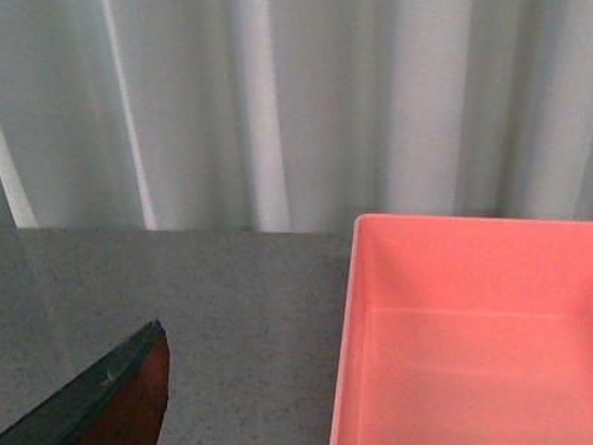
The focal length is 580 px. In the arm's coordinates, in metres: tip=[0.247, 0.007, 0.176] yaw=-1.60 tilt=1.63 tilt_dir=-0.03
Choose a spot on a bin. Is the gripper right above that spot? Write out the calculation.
Bin: at (496, 390)
Going straight down, the gripper lands: below the image
Offset right in the image ≈ 0.104 m
Offset up in the image ≈ 0.273 m
Image right, in the arm's axes = (cos(yaw), sin(yaw)) = (cos(-1.60), sin(-1.60)) = (-0.029, -1.000)
Image up, in the arm's axes = (-sin(yaw), cos(yaw)) = (1.000, -0.029)
Move = offset right × image right + offset up × image up = 0.104 × (-0.029, -1.000) + 0.273 × (1.000, -0.029) = (0.270, -0.112) m
Goal = tip + move = (0.247, 0.007) + (0.270, -0.112) = (0.517, -0.105) m
Length of the move = √(0.270² + (-0.112)²) = 0.292 m
Lined up (within 0.02 m)? 0.292 ≥ 0.02, so no
